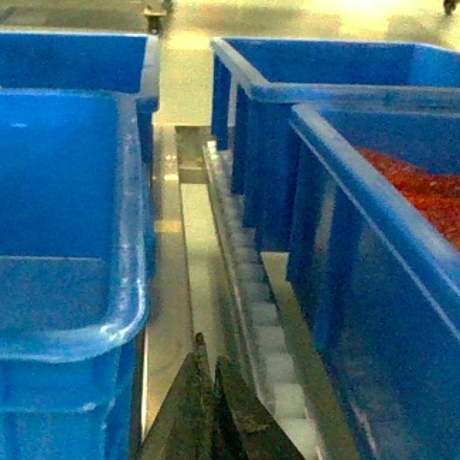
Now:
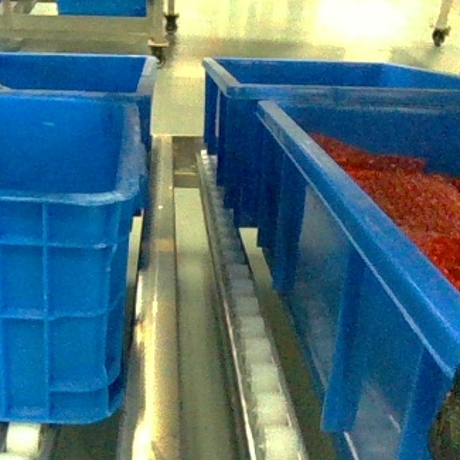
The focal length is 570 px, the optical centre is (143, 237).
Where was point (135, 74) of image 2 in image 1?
[135, 58]
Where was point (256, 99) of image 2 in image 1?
[289, 103]
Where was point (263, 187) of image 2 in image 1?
[298, 213]
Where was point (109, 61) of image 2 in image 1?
[105, 41]
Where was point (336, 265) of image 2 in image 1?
[429, 368]
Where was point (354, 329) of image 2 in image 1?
out of view
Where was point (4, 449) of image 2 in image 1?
out of view
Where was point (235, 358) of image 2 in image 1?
hidden
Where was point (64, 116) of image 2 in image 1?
[52, 124]
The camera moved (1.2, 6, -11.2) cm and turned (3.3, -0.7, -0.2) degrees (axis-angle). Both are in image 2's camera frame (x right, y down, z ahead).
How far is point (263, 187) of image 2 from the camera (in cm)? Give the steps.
In image 1: (298, 213)
Lens distortion: small
With the camera's turn undone = (298, 213) rotated by (-3.3, 0.7, 0.2) degrees = (305, 246)
Parallax in y = 246 - 187 = 59 px
Pixels from centre = 246 - 237 = 9 px
Depth = (focal length * move down - pixels from centre * move ahead) / parallax = (570 * 6 - 9 * (-11.2)) / 59 = (3420 - (-100.8)) / 59 = 3520.8 / 59 = 59.7 cm
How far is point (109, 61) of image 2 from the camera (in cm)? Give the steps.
In image 1: (105, 41)
Lens distortion: small
With the camera's turn undone = (105, 41) rotated by (-3.3, 0.7, 0.2) degrees = (113, 77)
Parallax in y = 77 - 61 = 16 px
Pixels from centre = 77 - 237 = -160 px
Depth = (focal length * move down - pixels from centre * move ahead) / parallax = (570 * 6 - (-160) * (-11.2)) / 16 = (3420 - 1792) / 16 = 1628 / 16 = 101.8 cm
